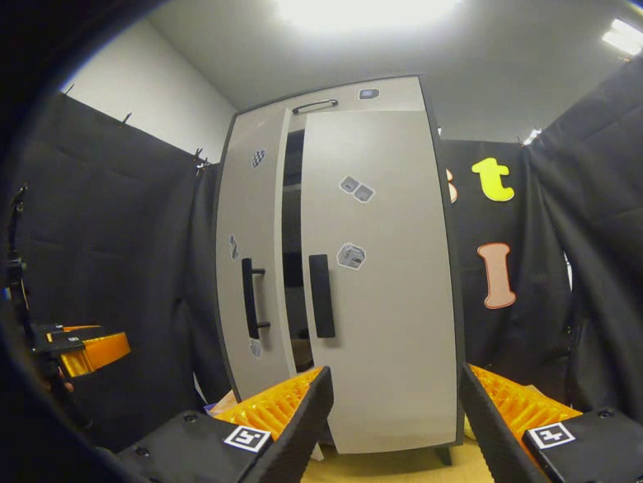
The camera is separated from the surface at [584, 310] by 25 inches.
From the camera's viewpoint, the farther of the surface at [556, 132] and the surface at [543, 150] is the surface at [543, 150].
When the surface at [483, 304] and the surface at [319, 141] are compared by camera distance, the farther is the surface at [483, 304].
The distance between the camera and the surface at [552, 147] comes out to 33 inches.
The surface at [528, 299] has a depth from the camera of 35 inches.
